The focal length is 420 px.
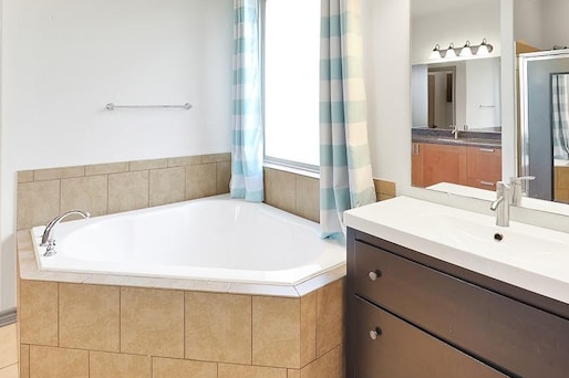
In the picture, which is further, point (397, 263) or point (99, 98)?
point (99, 98)

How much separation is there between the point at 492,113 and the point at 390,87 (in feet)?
1.73

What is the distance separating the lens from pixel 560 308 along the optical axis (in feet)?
3.68

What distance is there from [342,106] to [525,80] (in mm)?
799

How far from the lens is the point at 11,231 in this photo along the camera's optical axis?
237 cm

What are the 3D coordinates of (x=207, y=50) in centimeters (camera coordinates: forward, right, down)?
(305, -56, -102)

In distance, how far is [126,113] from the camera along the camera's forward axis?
2.74 meters

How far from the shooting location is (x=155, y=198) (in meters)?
2.89

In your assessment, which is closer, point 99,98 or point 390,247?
point 390,247

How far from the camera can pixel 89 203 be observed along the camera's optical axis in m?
2.62

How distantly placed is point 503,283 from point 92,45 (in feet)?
8.34

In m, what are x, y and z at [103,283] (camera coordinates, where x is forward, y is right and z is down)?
(1.67, -0.74, 0.39)

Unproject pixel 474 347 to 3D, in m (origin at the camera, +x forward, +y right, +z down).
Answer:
(1.33, 0.60, 0.50)

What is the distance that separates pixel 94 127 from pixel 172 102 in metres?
0.56

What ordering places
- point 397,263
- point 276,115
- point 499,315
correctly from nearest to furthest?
point 499,315, point 397,263, point 276,115

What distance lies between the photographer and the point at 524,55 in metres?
1.67

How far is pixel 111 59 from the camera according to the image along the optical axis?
264cm

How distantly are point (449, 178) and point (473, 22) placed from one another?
672 millimetres

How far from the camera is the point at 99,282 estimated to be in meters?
1.67

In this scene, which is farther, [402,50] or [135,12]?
[135,12]

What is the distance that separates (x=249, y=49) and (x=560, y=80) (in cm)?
193

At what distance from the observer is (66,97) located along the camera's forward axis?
2501mm

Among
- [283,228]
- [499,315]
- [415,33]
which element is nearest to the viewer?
[499,315]
